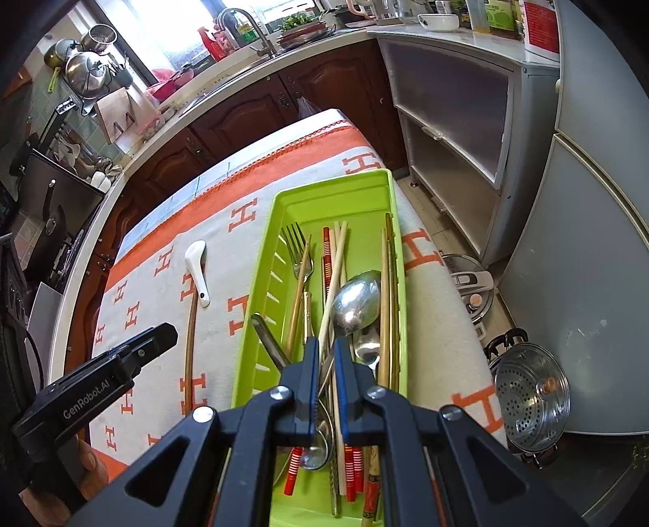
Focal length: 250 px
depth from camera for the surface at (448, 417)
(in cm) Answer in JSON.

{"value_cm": 5.9}

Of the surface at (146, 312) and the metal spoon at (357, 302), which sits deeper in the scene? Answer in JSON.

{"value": "surface at (146, 312)"}

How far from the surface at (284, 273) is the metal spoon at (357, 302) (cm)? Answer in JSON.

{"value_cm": 8.0}

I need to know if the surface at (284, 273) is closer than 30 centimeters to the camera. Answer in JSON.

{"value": true}

